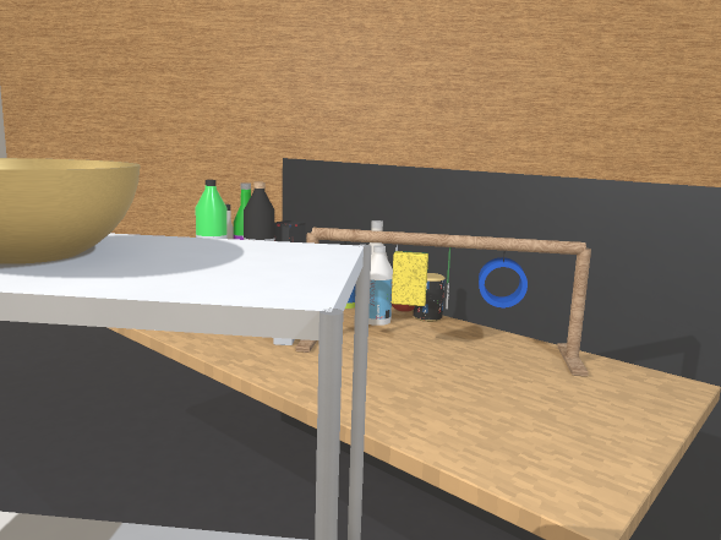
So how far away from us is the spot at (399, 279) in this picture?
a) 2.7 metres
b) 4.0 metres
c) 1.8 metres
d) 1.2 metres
d)
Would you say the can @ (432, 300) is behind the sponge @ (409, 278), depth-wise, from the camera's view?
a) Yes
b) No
a)
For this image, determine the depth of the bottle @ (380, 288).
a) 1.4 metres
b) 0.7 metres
a)
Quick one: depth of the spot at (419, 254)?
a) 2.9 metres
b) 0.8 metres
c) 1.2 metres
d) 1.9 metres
c)
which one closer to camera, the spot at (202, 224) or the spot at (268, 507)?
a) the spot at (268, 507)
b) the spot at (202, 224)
b)
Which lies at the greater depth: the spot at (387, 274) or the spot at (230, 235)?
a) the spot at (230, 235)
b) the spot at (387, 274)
a)
